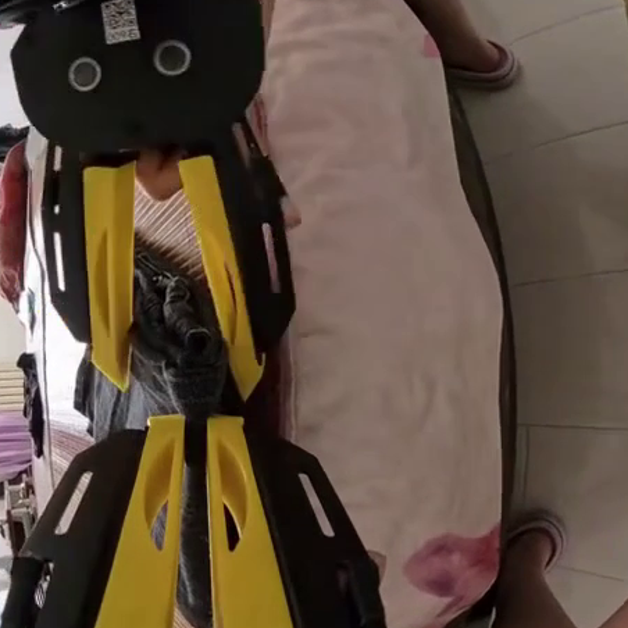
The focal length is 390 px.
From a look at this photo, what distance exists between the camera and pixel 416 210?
375 mm

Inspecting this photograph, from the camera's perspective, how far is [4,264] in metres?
1.844

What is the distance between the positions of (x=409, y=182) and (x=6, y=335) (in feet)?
20.689

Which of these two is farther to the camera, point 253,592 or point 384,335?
point 384,335

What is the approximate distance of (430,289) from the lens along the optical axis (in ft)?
1.199

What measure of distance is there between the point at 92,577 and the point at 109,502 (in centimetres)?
2.0

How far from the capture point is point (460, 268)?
0.375 m

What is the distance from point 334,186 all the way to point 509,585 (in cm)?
83.3

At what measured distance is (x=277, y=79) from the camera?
1.286 ft

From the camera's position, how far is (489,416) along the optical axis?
37.1cm

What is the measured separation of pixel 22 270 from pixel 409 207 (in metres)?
2.249

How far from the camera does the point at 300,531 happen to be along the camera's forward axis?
7.8 cm

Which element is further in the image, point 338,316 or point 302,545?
point 338,316

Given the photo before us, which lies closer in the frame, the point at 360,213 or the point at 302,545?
the point at 302,545

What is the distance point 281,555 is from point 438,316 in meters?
0.322

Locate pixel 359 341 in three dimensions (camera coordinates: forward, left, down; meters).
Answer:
(0.350, -0.040, 0.022)

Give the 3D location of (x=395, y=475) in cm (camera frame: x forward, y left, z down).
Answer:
(33.0, -7.7, 13.5)

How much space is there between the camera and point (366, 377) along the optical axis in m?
0.346

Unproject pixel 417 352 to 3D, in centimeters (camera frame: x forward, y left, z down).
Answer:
(35.8, -9.4, 3.1)

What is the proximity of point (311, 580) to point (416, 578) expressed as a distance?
0.321 meters

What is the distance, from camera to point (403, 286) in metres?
0.360
